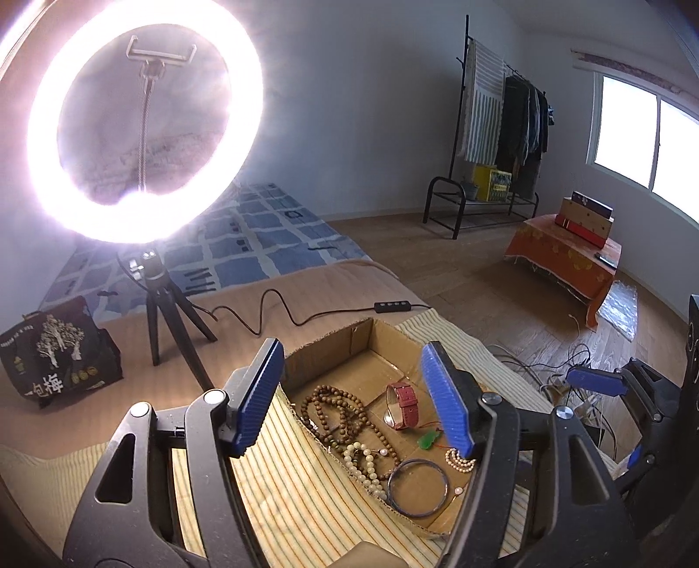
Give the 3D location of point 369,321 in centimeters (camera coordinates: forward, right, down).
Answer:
(37.7, 2.7, 6.4)

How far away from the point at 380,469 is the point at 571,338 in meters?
1.195

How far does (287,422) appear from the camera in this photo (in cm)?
28.8

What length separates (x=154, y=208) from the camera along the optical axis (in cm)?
21.2

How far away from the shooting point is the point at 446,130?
193.6 cm

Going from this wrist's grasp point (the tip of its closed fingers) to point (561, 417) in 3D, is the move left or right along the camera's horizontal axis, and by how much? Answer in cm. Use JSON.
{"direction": "right", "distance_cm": 6.6}

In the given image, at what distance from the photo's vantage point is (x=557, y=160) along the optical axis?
6.628 feet

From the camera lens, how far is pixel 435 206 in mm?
2189

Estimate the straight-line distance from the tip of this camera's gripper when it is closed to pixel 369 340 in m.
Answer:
0.276

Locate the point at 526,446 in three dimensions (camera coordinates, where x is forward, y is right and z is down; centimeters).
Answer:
(5.6, 5.3, 5.1)

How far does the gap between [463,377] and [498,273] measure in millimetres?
1541

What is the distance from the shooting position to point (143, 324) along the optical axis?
0.394m

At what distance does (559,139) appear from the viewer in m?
1.923

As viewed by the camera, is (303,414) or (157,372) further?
(157,372)

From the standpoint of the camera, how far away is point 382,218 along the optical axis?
6.550 feet

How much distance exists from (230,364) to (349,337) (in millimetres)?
185

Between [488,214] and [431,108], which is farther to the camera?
[488,214]

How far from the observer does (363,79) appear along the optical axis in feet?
4.657

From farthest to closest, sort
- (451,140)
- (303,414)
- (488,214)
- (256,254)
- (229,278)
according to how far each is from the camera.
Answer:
(488,214)
(451,140)
(256,254)
(229,278)
(303,414)

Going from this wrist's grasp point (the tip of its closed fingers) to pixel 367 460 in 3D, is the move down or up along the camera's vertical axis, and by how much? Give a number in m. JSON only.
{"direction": "down", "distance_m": 0.166}

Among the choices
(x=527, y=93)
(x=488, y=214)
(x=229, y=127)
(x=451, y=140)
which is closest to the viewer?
(x=229, y=127)

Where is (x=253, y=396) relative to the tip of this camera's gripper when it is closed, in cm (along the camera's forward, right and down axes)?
(-5.0, -3.3, 0.6)

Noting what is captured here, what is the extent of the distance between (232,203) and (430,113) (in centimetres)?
165.4

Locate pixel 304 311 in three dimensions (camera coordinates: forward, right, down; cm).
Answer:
(48.1, -8.3, 6.5)

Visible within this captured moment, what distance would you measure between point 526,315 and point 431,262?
1.961 feet

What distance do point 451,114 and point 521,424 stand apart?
2.431 meters

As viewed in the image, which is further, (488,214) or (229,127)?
(488,214)
